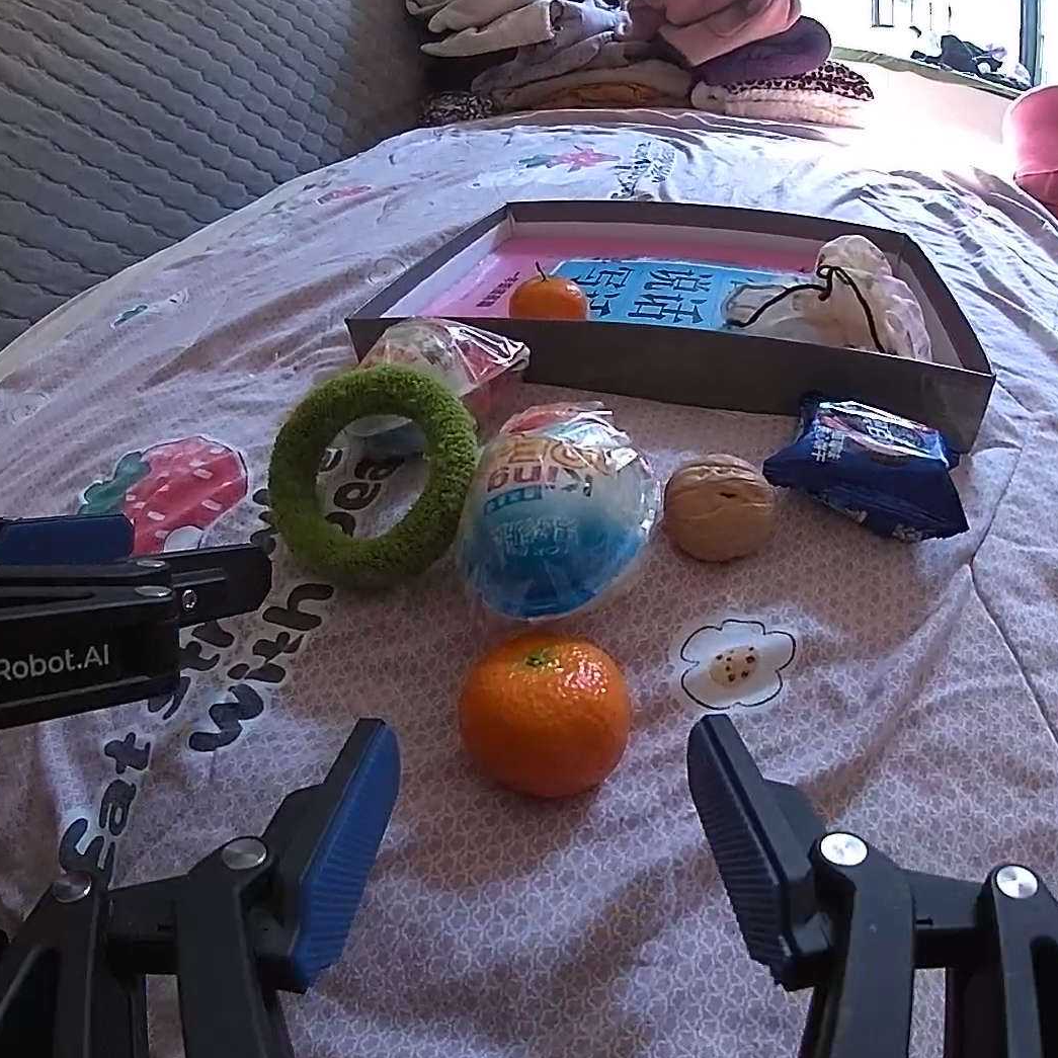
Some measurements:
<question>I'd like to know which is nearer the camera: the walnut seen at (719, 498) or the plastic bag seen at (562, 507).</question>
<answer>Going with the plastic bag.</answer>
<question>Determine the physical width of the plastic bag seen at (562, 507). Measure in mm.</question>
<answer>About 47 mm across.</answer>
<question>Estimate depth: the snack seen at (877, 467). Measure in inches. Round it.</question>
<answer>About 7 in.</answer>
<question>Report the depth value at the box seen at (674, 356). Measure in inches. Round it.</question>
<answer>About 10 in from the camera.</answer>
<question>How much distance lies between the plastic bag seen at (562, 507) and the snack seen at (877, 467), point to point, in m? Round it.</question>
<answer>Around 0.10 m.</answer>
